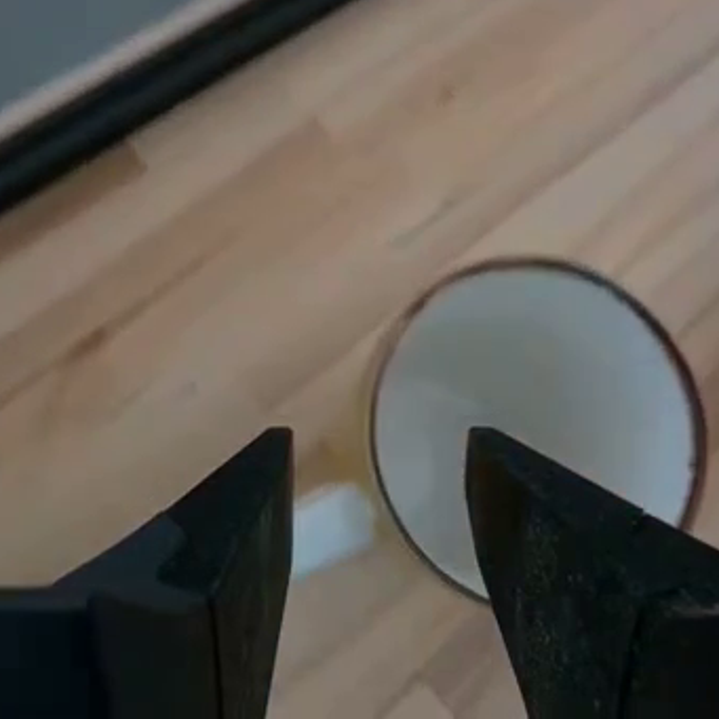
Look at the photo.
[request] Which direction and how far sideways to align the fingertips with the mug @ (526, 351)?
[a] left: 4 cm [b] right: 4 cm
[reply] b
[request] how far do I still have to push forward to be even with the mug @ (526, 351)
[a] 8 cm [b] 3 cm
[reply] a
